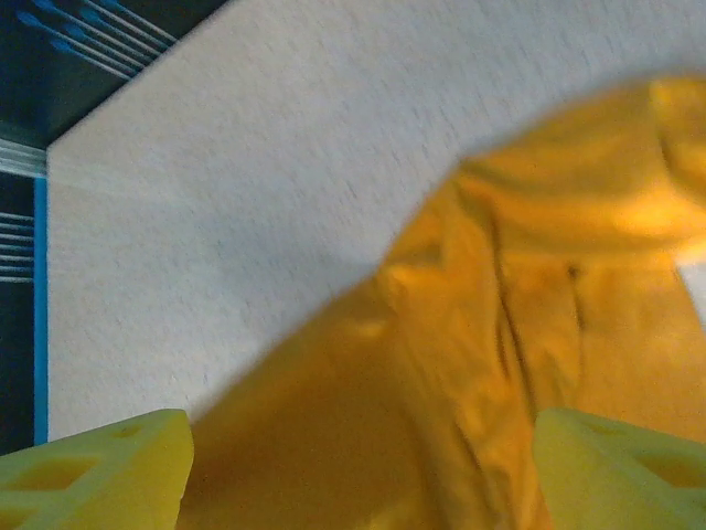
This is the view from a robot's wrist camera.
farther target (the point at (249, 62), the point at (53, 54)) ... The point at (53, 54)
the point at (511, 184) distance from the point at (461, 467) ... 191mm
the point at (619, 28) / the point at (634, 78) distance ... 35mm
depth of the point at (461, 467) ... 288mm
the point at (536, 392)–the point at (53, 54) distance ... 659mm
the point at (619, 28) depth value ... 258mm
